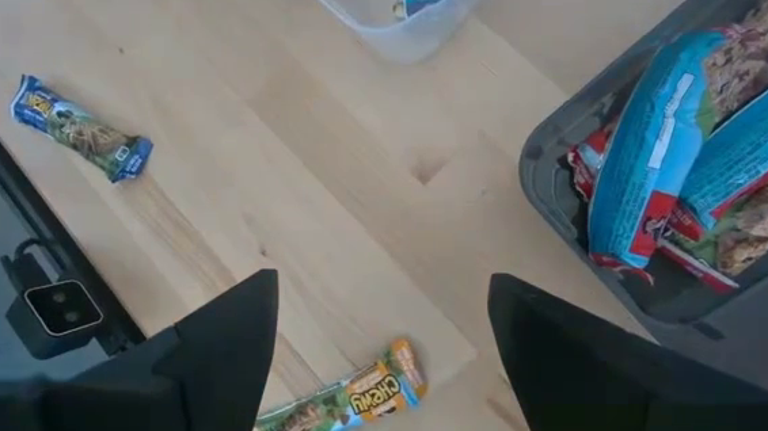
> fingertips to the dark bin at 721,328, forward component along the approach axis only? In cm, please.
8.7 cm more.
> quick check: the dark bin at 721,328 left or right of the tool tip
Right, no doubt.
